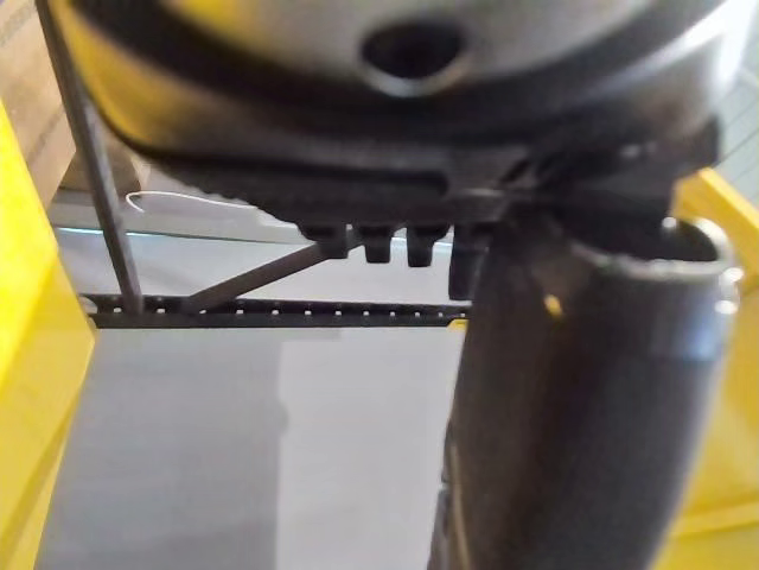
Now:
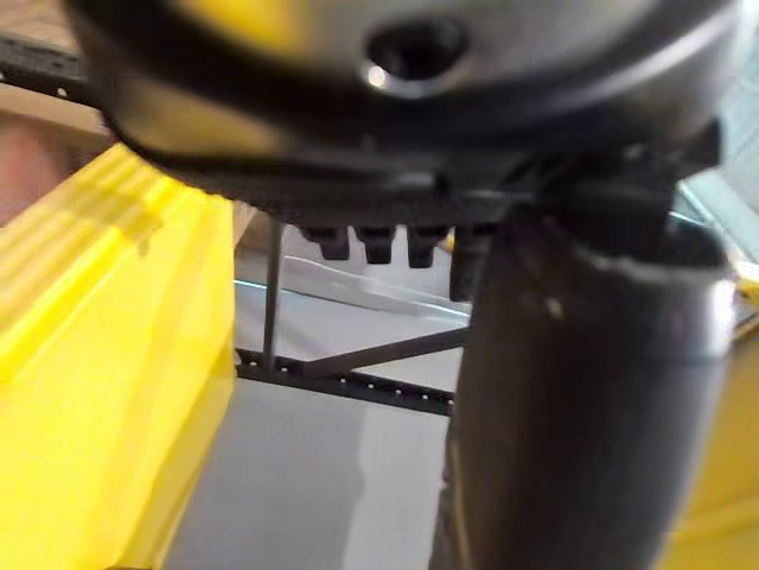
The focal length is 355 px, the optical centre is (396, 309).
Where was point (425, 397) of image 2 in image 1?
[338, 312]
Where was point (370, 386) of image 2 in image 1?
[274, 312]
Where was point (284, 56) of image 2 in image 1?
moved
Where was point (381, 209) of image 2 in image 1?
on the gripper
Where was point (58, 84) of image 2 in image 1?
out of view
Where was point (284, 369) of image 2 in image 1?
[160, 311]
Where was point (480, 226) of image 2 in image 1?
on the gripper
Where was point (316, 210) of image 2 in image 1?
on the gripper
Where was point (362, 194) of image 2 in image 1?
on the gripper
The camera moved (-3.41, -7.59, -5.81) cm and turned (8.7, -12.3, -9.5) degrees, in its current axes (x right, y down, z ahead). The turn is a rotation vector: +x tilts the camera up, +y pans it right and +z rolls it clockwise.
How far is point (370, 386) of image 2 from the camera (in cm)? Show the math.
Same point in image 1: (274, 312)
Lens distortion: small
With the camera's turn undone = (274, 312) rotated by (-8.7, 12.3, 9.5) degrees = (350, 352)
Shift in y = 352 - 386 = -34 px
Pixels from centre = 352 - 309 = 43 px
Depth = (focal length × move down - pixels from centre × move ahead) / shift = (355 × (-7.59) - 43 × (-5.81)) / (-34) = (-2694.45 - (-249.83)) / (-34) = -2444.62 / (-34) = 71.9 cm
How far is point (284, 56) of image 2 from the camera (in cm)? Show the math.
Same point in image 1: it moved, so can't triangulate
Estimated depth ≈ 4.1 cm
